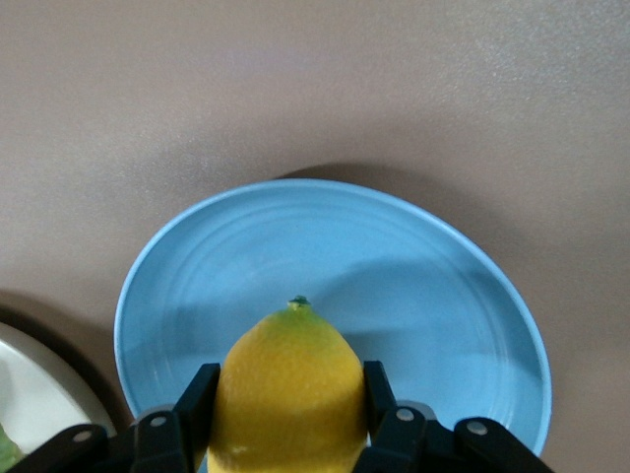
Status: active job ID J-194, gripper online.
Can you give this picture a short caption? Gripper holding a lemon over a blue plate
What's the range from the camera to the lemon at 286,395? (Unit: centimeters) about 11.6 cm
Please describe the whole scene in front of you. A yellow lemon with a greenish tip is between my black gripper fingers, in front of a blue plate on a plain greyish-beige surface. At the left edge, part of a white round dish is visible with something green on it.
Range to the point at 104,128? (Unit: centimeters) about 19.4 cm
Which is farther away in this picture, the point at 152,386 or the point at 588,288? the point at 152,386
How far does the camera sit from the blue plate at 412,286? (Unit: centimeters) about 17.0 cm
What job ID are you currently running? J-194
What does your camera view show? It shows a yellow lemon between two black gripper fingers, with a round blue plate behind it.
